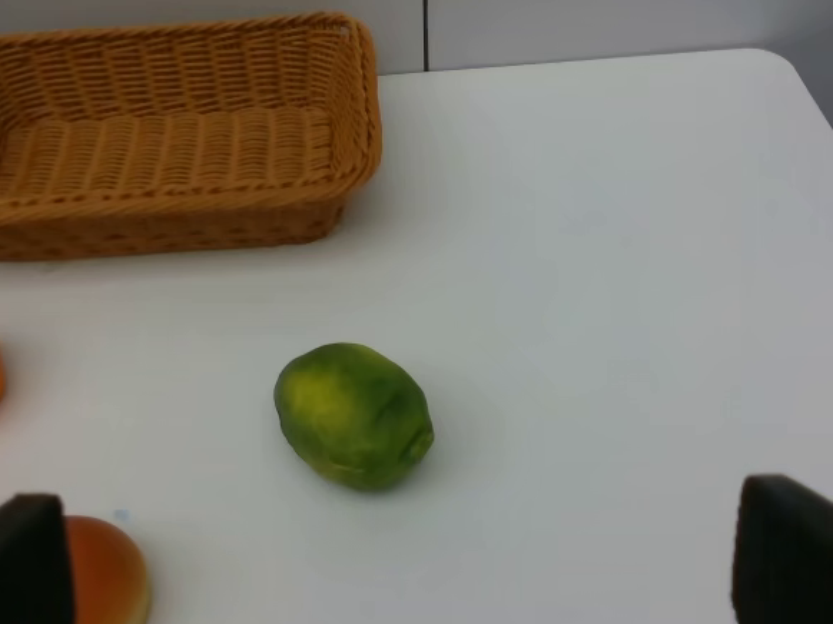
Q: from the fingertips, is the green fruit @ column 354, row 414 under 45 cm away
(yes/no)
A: Yes.
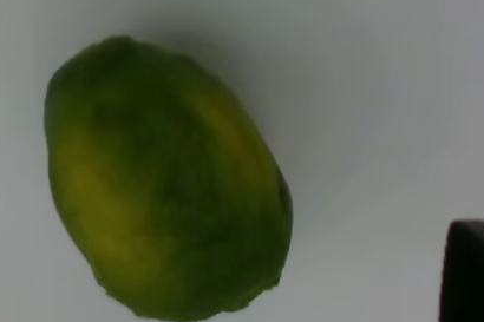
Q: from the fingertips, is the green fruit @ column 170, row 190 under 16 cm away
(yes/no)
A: Yes.
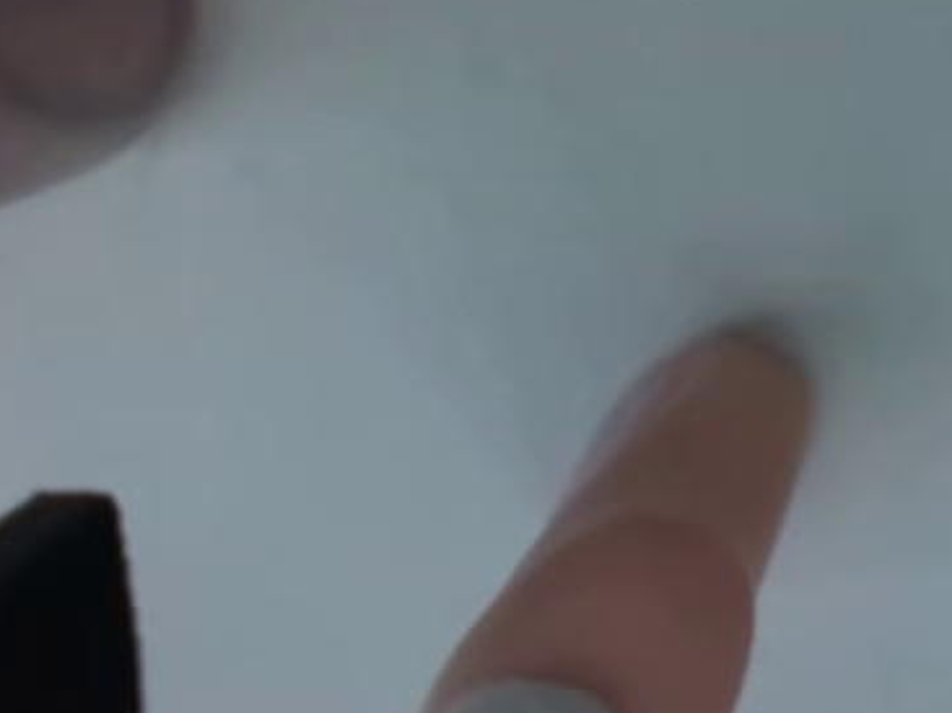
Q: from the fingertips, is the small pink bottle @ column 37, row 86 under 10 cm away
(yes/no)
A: No.
